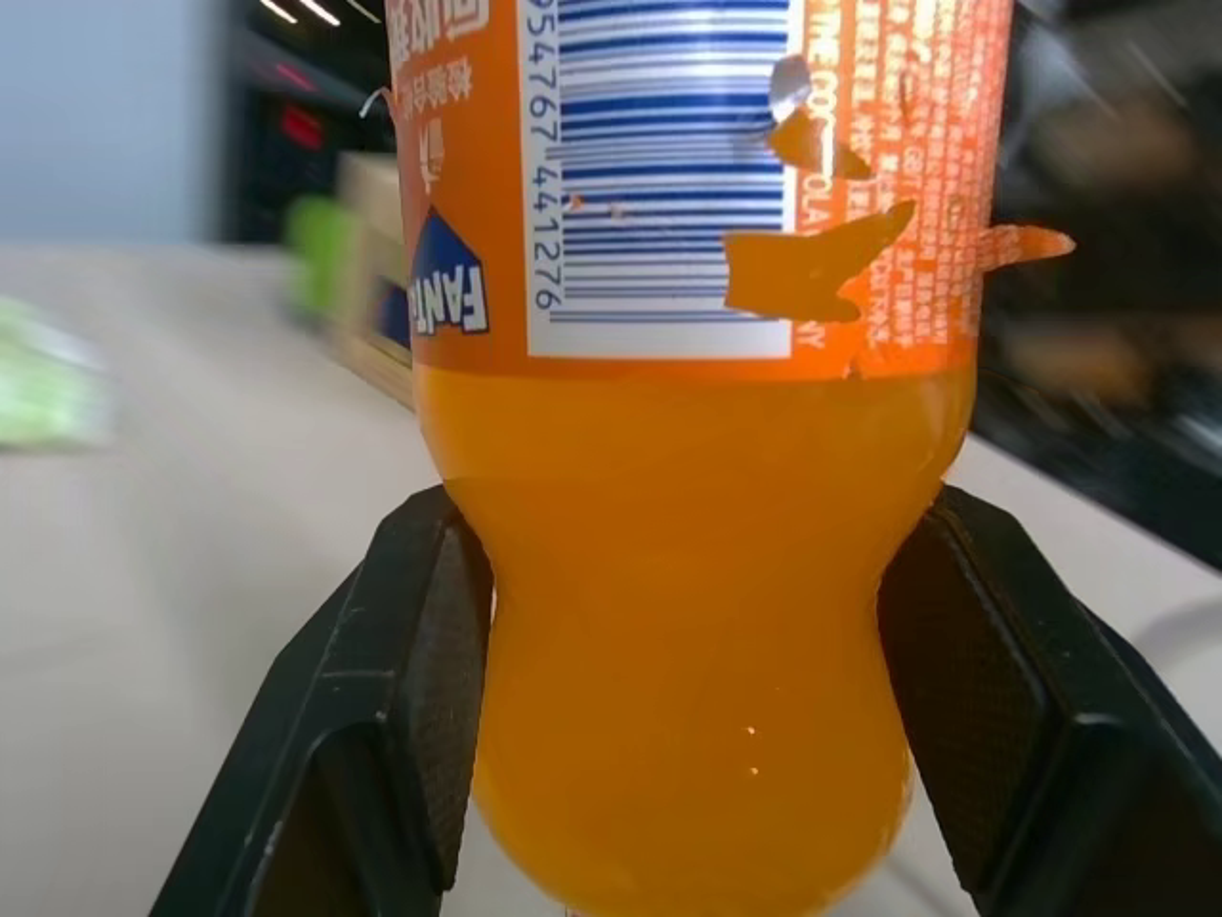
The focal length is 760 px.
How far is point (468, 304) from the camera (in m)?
0.067
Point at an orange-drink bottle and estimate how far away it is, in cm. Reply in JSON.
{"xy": [694, 287], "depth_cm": 6.0}
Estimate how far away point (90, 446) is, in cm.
33.6
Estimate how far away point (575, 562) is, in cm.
7.2
